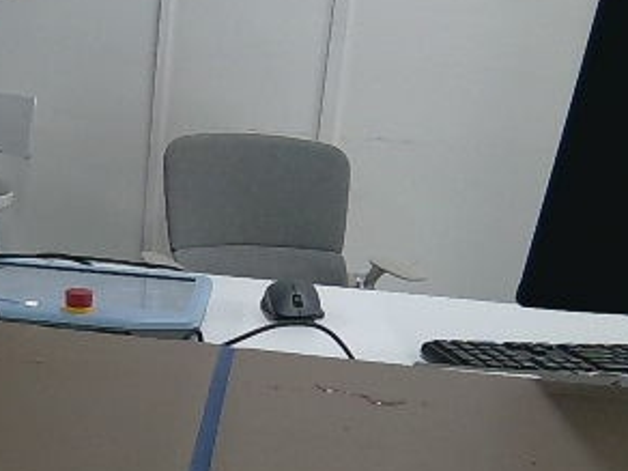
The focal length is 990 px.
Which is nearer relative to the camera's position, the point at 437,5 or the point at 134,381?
the point at 134,381

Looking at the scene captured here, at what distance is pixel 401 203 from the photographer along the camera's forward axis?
2632 millimetres

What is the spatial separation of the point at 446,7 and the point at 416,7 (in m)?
0.072

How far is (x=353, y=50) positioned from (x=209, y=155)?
0.568 m

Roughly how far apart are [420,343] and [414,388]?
0.496 meters

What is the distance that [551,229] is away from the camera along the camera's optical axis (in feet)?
2.442

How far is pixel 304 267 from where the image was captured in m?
2.222

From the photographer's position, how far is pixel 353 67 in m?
2.553

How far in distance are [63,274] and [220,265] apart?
39.53 inches

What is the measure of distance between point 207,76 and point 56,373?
2.011 m

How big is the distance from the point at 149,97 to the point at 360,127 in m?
0.537

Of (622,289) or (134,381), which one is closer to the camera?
(134,381)

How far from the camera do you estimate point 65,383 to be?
0.574 m

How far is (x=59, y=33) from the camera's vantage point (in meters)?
2.503

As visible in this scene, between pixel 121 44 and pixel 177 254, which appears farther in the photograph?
pixel 121 44

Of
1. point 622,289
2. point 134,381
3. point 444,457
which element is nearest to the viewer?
point 444,457

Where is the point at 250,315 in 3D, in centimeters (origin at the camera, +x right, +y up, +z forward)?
(-7.5, -9.4, 117.9)

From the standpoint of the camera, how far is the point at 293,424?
0.553m

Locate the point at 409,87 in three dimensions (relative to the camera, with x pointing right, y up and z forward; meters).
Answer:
(0.230, 0.363, 2.573)

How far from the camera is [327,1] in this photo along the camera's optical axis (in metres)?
2.521

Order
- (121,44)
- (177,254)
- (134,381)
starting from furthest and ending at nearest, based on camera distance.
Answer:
(121,44), (177,254), (134,381)

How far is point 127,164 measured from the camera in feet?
8.429

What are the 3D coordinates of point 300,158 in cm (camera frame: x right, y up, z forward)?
(-3.3, 16.9, 223.6)
